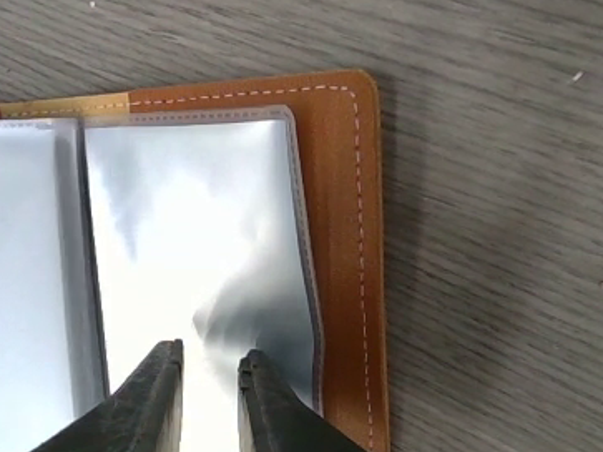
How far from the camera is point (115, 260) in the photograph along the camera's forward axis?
15.3 centimetres

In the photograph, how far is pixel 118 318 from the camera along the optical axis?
15.6 centimetres

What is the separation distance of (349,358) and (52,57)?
0.104 meters

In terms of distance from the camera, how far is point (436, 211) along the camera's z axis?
13.2cm

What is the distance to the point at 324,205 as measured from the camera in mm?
134

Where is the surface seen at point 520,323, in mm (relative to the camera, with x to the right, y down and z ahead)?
(42, 19, 130)

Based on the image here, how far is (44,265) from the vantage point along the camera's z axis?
0.504 feet

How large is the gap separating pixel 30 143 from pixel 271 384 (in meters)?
0.084

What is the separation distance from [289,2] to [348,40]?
1.5 centimetres

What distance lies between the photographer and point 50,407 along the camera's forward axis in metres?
0.160

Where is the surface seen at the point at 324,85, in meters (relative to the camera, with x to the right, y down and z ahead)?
(0.004, -0.027, 0.132)

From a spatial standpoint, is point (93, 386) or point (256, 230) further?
point (93, 386)

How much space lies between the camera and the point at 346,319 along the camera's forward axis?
13.7 cm

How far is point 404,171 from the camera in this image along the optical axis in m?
0.134

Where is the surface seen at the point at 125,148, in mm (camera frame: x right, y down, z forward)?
(-40, -18, 147)

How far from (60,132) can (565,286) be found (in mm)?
113

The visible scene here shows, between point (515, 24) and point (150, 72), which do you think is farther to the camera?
point (150, 72)

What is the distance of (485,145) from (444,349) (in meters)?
0.041

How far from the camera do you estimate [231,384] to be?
0.150 meters

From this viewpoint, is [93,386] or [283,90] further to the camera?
[93,386]

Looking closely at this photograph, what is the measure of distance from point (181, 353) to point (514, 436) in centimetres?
7.2
